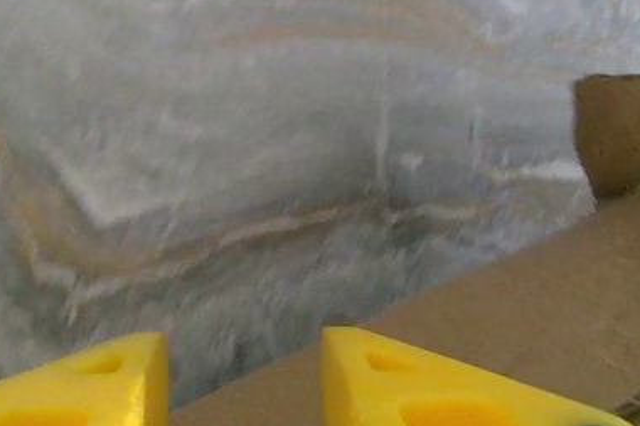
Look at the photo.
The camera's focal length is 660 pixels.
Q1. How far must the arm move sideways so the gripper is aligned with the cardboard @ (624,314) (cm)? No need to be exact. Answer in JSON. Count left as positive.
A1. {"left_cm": -7}

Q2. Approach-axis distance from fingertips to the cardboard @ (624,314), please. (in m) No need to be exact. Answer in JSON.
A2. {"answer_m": 0.02}

